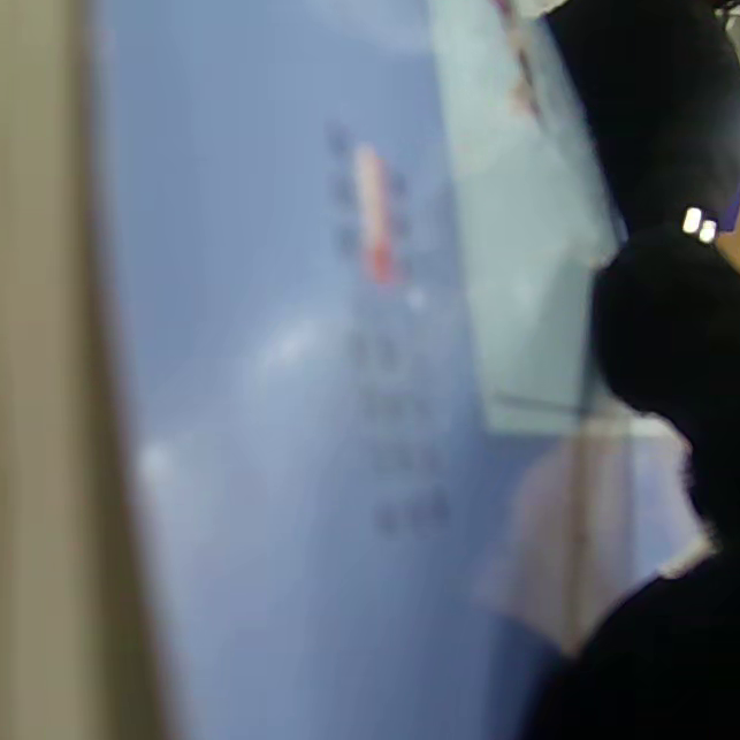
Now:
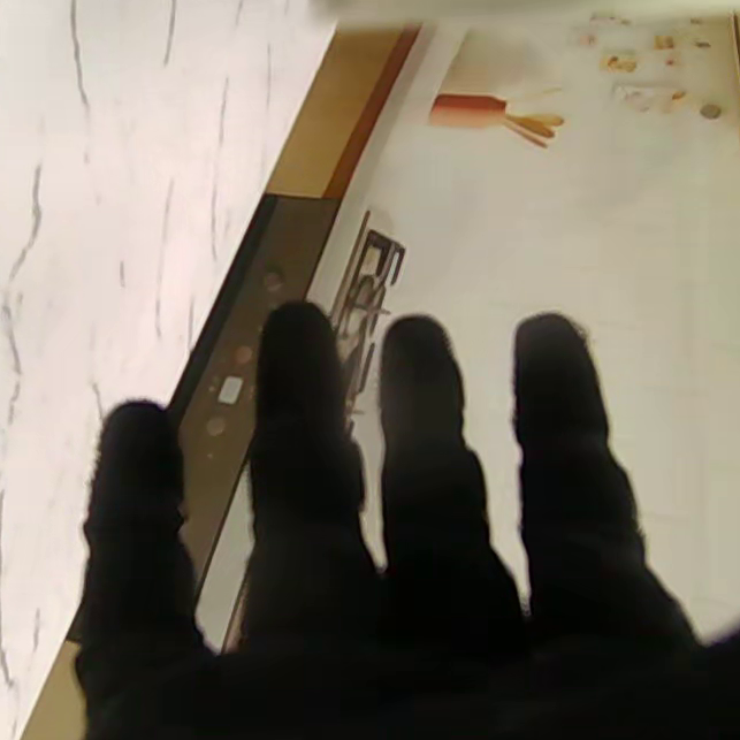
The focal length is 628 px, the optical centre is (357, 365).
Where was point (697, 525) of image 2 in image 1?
out of view
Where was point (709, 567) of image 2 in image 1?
out of view
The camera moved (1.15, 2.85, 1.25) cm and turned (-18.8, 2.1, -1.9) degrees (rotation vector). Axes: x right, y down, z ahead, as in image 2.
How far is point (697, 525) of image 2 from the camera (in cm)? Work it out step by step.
In image 1: out of view, so can't triangulate
Depth by eye: about 57.7 cm
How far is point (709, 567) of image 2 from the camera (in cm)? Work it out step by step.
In image 1: out of view, so can't triangulate
Depth by eye: about 56.0 cm
